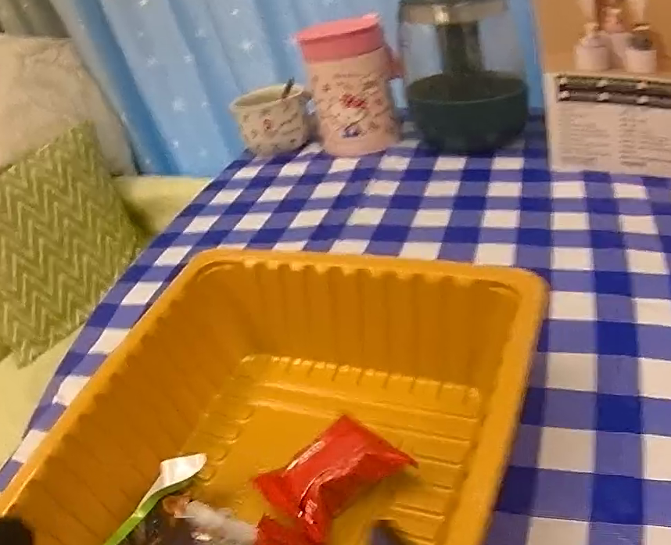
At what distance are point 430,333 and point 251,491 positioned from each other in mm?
130

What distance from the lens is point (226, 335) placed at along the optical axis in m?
0.369

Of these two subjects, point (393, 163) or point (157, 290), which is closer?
point (157, 290)

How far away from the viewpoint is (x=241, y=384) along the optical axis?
14.19 inches

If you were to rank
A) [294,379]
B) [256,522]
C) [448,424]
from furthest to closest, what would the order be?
[294,379] → [448,424] → [256,522]

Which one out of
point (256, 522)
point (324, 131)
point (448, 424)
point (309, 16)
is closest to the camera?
point (256, 522)

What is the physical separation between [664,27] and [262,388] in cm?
43.2

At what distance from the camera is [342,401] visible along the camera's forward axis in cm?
33.2

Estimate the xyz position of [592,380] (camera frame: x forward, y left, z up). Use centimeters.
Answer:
(30.6, -14.7, -5.5)

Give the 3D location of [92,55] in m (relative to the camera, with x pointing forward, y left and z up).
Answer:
(1.203, 0.534, 0.524)

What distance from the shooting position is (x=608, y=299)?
354mm

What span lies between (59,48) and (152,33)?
277 millimetres

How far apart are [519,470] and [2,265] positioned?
106.1 centimetres

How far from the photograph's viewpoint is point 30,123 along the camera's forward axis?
1.100 metres

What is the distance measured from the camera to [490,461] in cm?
20.5

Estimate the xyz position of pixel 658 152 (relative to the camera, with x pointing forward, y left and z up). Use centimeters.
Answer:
(46.5, -28.9, 12.1)

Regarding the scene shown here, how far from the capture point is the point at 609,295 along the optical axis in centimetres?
35.6

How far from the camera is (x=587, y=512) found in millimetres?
241

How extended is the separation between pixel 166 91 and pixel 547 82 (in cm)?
93.6

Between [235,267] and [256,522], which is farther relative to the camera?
[235,267]

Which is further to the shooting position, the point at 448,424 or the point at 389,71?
the point at 389,71

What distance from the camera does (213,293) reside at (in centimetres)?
36.4

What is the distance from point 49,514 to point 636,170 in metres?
0.527
